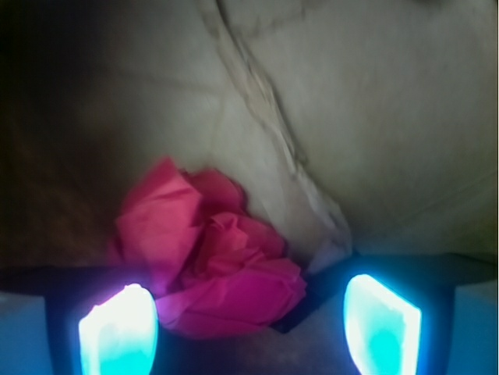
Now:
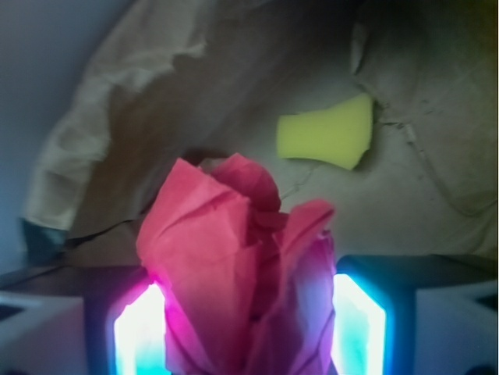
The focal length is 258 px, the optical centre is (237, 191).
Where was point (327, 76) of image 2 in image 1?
out of view
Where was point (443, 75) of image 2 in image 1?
out of view
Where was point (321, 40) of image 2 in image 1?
out of view
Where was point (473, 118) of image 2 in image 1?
out of view
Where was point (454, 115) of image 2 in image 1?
out of view
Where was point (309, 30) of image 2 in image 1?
out of view
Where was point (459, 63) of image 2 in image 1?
out of view
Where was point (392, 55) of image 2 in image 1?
out of view
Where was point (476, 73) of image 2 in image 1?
out of view
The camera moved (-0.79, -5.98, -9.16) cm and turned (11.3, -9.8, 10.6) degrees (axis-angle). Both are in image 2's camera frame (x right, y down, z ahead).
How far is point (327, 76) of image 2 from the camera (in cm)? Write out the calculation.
In image 1: out of view, so can't triangulate
Depth ≈ 19.7 cm
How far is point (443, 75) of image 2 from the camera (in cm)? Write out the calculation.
In image 1: out of view, so can't triangulate
Depth ≈ 16.9 cm
